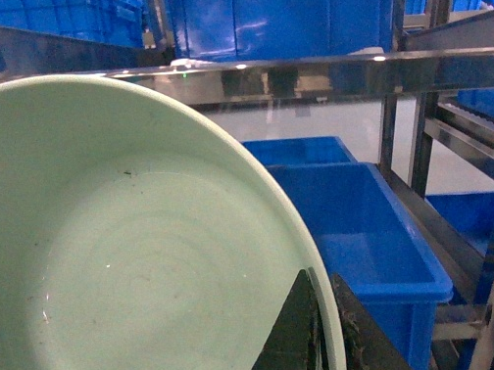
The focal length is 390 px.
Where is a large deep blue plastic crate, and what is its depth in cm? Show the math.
Pixel: (321, 10)
Edges: (171, 19), (391, 7)
Size in the image = √((391 - 171)² + (19 - 7)²) = 220 px
Physical size ≈ 46.3 cm
Distance from the camera = focal length × physical size / size in the image = 390 × 46.3 / 220 = 82.1 cm
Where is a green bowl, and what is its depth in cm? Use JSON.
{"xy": [134, 252], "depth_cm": 11.9}
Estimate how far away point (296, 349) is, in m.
0.071
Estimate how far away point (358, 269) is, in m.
0.778
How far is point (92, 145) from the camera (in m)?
0.104
